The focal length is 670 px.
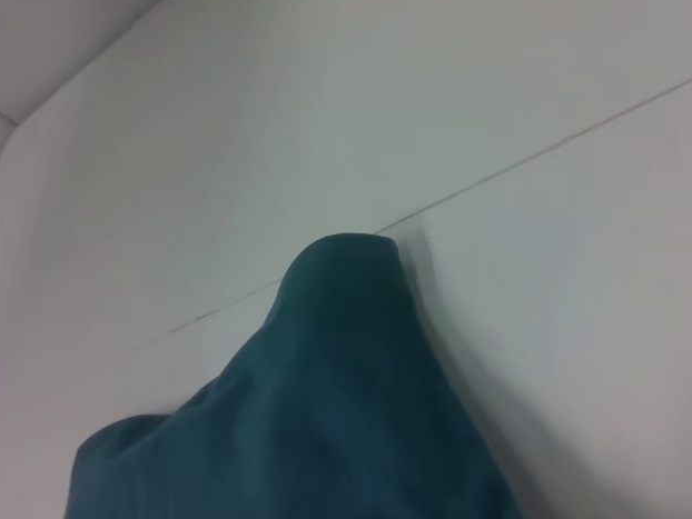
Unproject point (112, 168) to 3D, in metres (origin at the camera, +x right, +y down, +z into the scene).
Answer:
(-0.252, -0.099, 0.737)

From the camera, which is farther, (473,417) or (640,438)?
(473,417)

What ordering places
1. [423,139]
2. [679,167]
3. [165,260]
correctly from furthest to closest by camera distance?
[165,260] → [423,139] → [679,167]

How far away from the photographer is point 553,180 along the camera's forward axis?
0.327m

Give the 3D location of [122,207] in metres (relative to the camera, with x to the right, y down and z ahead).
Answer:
(-0.217, -0.051, 0.663)

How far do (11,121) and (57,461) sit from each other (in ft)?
2.643

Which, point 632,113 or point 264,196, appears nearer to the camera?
point 632,113

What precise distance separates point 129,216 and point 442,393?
0.448m

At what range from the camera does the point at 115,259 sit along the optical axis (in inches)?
24.10

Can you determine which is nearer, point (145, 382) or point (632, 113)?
point (632, 113)

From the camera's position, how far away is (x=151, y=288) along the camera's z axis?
0.539m

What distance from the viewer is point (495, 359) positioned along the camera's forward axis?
296mm

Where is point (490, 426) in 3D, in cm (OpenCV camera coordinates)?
(6.0, 7.0, 28.1)

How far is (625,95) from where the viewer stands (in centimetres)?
32.6

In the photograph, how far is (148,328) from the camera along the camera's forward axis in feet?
1.676

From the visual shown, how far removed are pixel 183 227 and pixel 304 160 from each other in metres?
0.134

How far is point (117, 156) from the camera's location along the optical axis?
0.745m

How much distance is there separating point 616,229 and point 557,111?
8.7cm

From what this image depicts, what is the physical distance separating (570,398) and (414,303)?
0.307ft

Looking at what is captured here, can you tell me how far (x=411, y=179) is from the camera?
1.307 ft

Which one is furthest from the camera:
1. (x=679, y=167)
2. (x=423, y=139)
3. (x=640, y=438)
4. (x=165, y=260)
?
(x=165, y=260)

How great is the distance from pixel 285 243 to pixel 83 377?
0.215 meters

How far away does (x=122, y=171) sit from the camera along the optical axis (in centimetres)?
71.1
